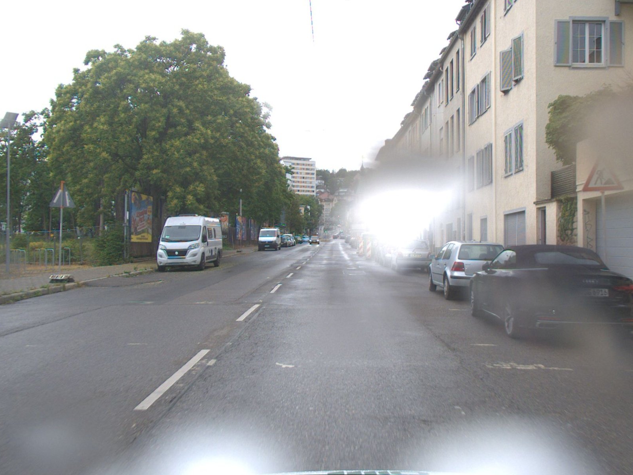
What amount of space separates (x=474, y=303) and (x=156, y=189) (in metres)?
28.7

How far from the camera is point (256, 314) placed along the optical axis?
1228 cm

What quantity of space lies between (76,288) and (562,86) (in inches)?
716

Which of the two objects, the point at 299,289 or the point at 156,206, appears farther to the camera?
the point at 156,206

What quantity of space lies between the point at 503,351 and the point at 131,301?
971cm

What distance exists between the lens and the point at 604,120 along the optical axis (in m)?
18.0

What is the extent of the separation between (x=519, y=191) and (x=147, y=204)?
68.1ft

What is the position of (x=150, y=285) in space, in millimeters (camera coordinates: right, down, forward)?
(-5184, 1431, 20285)

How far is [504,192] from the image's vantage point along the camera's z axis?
1110 inches

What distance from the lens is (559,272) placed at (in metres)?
9.11

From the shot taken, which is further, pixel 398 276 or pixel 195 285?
pixel 398 276

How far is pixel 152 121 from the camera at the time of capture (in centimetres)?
3335

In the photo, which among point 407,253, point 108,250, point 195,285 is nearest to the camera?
point 195,285

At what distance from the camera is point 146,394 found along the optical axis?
251 inches

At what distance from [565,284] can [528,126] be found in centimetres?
1697

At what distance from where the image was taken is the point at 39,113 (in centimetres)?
7371

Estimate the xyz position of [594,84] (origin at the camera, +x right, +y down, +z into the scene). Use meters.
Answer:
(10.41, -5.43, 23.44)

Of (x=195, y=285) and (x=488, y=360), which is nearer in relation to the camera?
(x=488, y=360)

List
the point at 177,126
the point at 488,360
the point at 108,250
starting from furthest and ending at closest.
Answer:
the point at 177,126
the point at 108,250
the point at 488,360

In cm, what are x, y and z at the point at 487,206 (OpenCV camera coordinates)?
(848, -146, 3140)

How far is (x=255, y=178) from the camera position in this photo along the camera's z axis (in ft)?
128

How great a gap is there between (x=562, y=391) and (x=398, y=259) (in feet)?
72.2

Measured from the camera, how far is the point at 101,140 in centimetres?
3365
